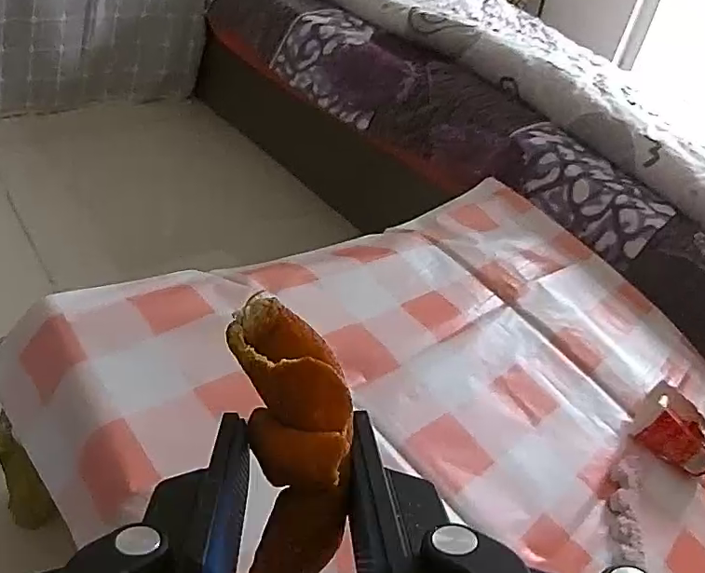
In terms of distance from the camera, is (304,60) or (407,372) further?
(304,60)

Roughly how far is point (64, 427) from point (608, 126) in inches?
33.81

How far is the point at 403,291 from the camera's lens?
551 millimetres

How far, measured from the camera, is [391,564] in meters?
0.07

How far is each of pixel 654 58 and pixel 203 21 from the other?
223.4 cm

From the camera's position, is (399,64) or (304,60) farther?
(304,60)

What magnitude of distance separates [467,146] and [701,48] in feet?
7.30

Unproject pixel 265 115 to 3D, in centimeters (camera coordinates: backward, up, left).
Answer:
(-123.0, 38.2, 18.8)

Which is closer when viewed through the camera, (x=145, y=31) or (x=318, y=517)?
(x=318, y=517)

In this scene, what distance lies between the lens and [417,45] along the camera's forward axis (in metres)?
1.04

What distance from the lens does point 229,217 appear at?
3.416 ft

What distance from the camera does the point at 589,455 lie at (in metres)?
0.46

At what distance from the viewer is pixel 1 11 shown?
92.1 cm

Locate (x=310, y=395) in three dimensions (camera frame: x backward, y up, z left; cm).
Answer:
(-10.3, -2.0, 0.8)

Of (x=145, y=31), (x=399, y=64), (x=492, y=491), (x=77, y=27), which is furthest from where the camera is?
(x=145, y=31)

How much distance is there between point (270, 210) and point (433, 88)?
393 millimetres

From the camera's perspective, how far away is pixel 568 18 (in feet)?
8.40

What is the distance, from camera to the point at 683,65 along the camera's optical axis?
91.09 inches

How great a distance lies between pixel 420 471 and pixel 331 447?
1.022 feet

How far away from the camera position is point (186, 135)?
124.4cm

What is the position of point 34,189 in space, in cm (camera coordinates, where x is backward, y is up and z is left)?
(-92.4, 18.0, 57.6)

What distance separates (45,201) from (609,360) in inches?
36.00

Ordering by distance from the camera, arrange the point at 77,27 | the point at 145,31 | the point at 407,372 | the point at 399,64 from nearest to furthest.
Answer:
1. the point at 407,372
2. the point at 399,64
3. the point at 77,27
4. the point at 145,31
